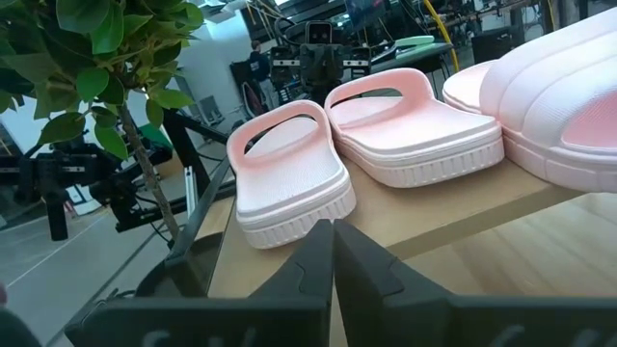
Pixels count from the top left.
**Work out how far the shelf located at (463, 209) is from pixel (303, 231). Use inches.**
3.4

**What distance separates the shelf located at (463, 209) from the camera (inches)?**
6.5

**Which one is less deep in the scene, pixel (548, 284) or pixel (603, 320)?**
pixel (603, 320)

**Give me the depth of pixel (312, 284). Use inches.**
2.4

